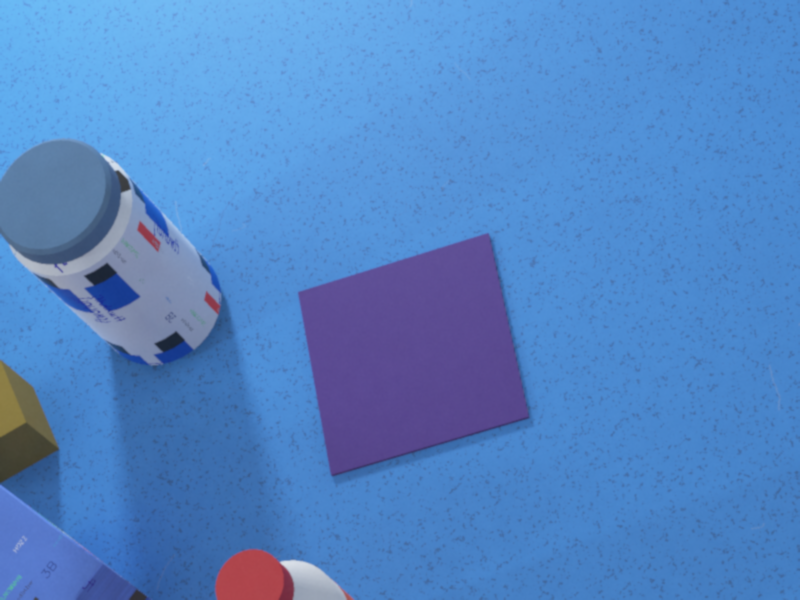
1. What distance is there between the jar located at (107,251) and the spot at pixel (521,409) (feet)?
0.7
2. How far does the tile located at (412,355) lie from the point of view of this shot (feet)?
4.2
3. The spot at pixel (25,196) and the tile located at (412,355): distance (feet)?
0.7
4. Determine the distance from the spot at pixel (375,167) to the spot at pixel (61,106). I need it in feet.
0.6
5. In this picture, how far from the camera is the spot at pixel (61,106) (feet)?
4.6
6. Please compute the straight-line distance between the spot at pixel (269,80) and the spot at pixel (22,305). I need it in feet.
0.6
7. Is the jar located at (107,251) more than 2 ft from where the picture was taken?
Yes
